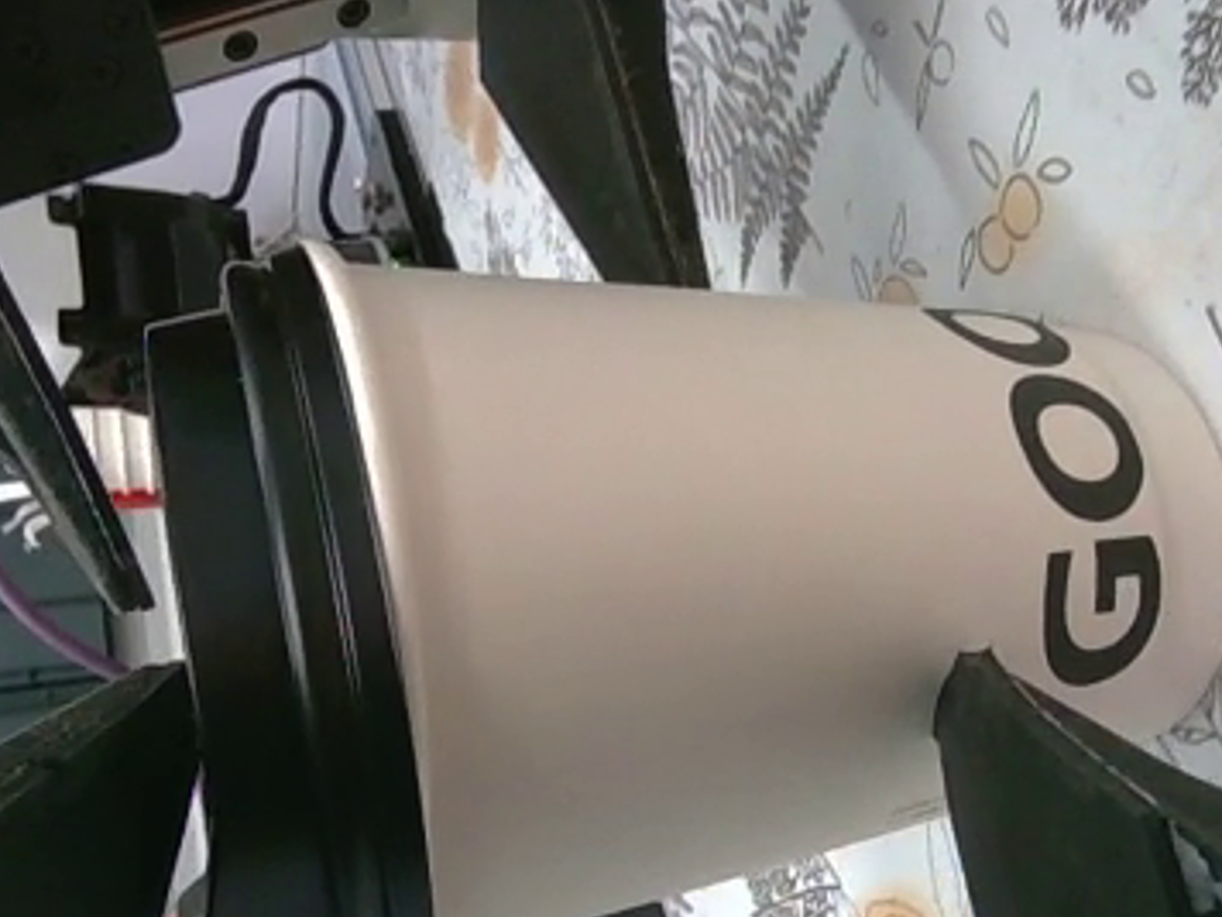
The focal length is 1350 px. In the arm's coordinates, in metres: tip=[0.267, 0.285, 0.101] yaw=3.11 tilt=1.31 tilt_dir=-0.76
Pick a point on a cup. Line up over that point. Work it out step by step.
Cup: at (585, 589)
Where the gripper would land: (1189, 621)
Gap right in the picture ~ 0.018 m, after correcting for the viewing angle (in raw pixels, the point is left of the landing spot)
Gap up in the picture ~ 0.016 m
Picture right, in the arm's axes = (cos(yaw), sin(yaw)) = (cos(3.11), sin(3.11)) = (-1.000, 0.032)
Picture up, in the arm's axes = (-sin(yaw), cos(yaw)) = (-0.032, -1.000)
Move = gap right * picture right + gap up * picture up = 0.018 * (-1.000, 0.032) + 0.016 * (-0.032, -1.000) = (-0.019, -0.015) m
Goal = tip + move = (0.267, 0.285) + (-0.019, -0.015) = (0.248, 0.270) m
Distance to move = sqrt((-0.019)**2 + (-0.015)**2) = 0.024 m
Lined up before the move (within 0.02 m)? 0.024 >= 0.02, so no
